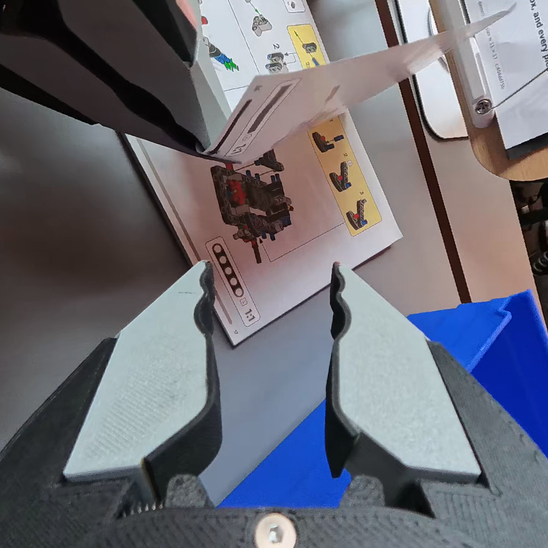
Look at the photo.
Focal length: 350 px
measured depth of the point at (459, 157): 16.2 inches
the point at (64, 1) distance from viewpoint: 4.3 inches
distance from camera to the point at (345, 148): 12.1 inches
which nearer the point at (94, 1) or the point at (155, 437): the point at (155, 437)
farther item, the point at (84, 325) vs the point at (342, 276): the point at (84, 325)
distance from the point at (342, 276) to the point at (94, 1): 4.4 inches
